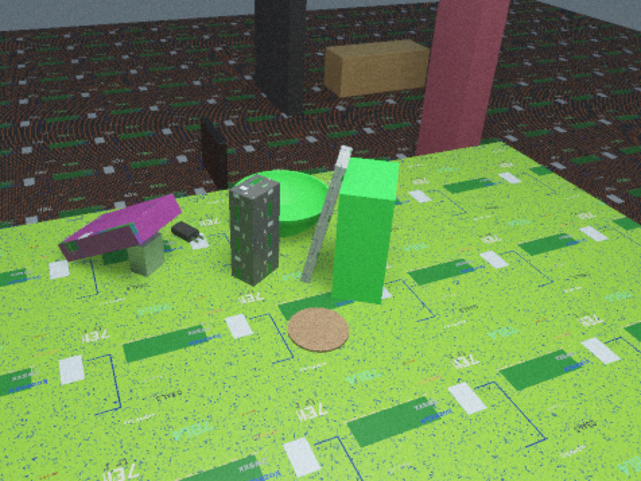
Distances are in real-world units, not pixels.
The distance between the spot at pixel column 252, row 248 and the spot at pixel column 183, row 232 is 7.2 in.
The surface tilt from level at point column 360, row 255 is 90 degrees.
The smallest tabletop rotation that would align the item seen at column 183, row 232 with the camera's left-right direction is 37 degrees.
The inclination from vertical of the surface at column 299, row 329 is 90 degrees.
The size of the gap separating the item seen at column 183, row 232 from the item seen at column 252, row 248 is 3.8 in.
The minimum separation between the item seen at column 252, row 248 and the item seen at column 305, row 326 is 3.5 in.
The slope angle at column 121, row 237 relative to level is 90 degrees.
